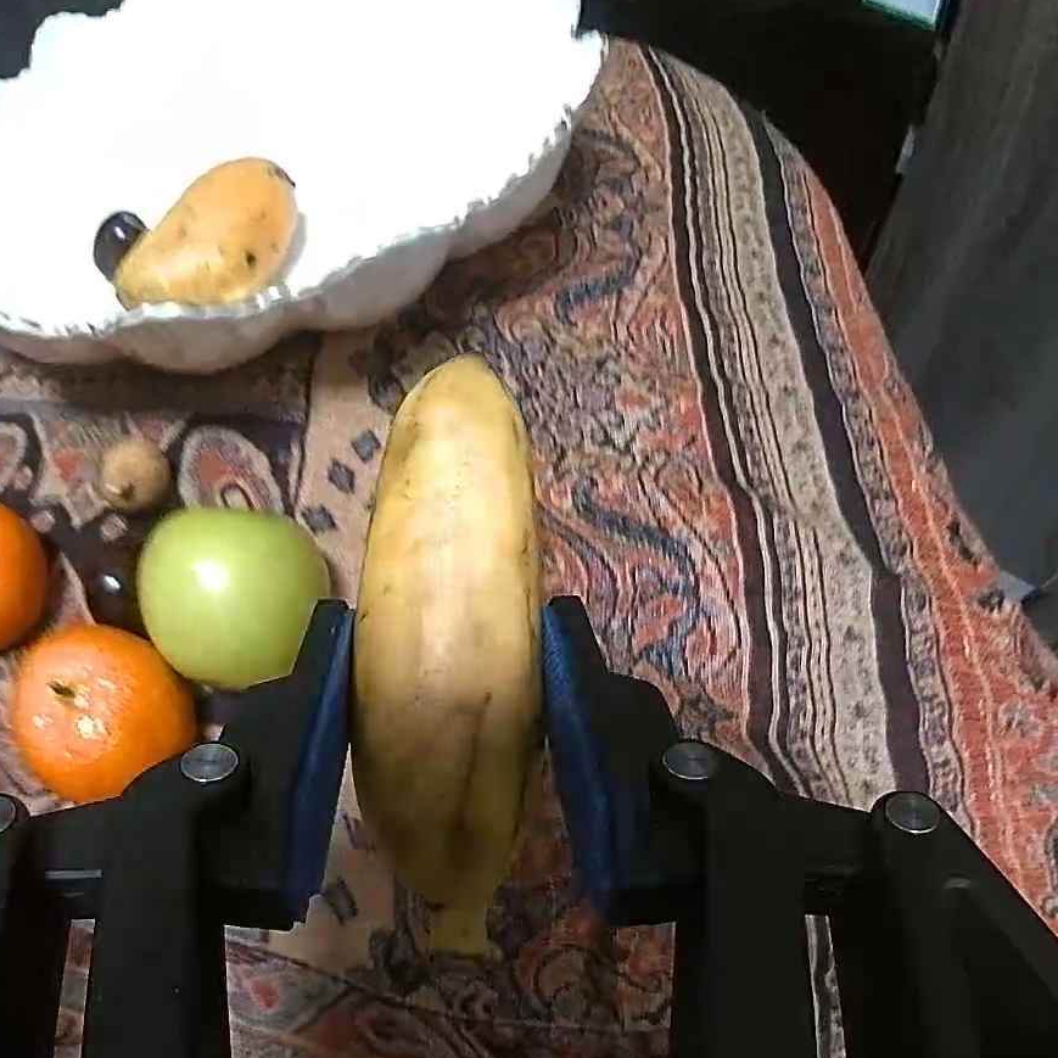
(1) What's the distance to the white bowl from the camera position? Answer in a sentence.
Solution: I'd say 8.6 inches.
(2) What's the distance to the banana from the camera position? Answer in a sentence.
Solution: I'd say 4.1 inches.
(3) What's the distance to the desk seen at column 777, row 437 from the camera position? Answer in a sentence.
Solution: I'd say 8.6 inches.
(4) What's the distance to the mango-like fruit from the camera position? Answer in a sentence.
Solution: I'd say 9.4 inches.
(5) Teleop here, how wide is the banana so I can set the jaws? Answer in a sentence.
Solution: I'd estimate 1.1 inches.
